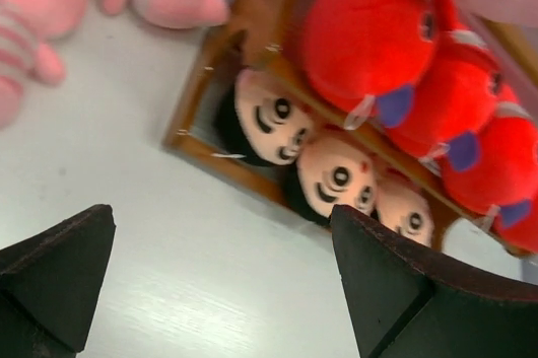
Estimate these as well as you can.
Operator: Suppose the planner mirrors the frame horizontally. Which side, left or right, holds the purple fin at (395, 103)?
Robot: left
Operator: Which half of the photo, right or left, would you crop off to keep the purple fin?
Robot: left
